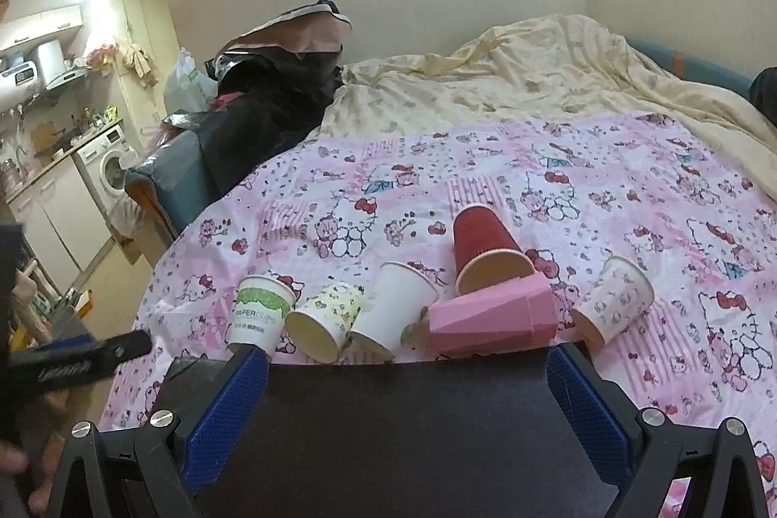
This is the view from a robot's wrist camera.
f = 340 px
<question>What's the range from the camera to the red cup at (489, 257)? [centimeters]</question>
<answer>33.3 cm.</answer>
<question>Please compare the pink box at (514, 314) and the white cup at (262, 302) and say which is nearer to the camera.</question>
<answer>The pink box.</answer>
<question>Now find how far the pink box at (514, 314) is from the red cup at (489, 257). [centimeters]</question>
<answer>6.4 cm.</answer>
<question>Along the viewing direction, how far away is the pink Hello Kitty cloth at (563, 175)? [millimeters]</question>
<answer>540 mm.</answer>
